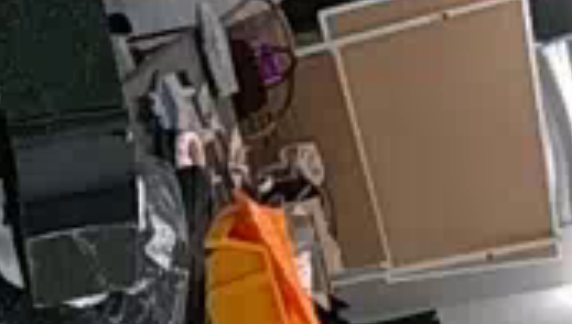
Input: how far away is the spot at (x=517, y=44) from the camera in this shot
Use centimeters. Roughly is fine. Don't use digits.
Output: three hundred seventy-two centimetres
Input: What is the depth value of the spot at (x=378, y=31), in centimeters? Roughly is fine. Don't use digits.
Output: three hundred seventy-one centimetres
Input: How far does the spot at (x=295, y=269) lie from the point of view of this shot, in centimeters? Roughly is fine. Don't use digits.
Output: one hundred forty-six centimetres
Input: Do you think the spot at (x=226, y=147) or the spot at (x=514, y=44) is closer to the camera?
Output: the spot at (x=226, y=147)
Input: please estimate depth for the spot at (x=209, y=81)
Use centimeters. Roughly is fine. Don't use digits.
Output: one hundred seventy-eight centimetres
Input: Depth of the spot at (x=233, y=200) from the viewer, in centimeters? Roughly is fine. Don't use digits.
Output: one hundred sixty centimetres
Input: Between the spot at (x=295, y=269) and the spot at (x=514, y=44), how far is it, in centimeters? Roughly is fine. Don't use digits.
Output: two hundred sixty-five centimetres
Input: How far apart, point to point, are the spot at (x=233, y=200) and the spot at (x=209, y=81), in centimeters? Roughly is fine. Don't use digits.
Output: thirty-four centimetres
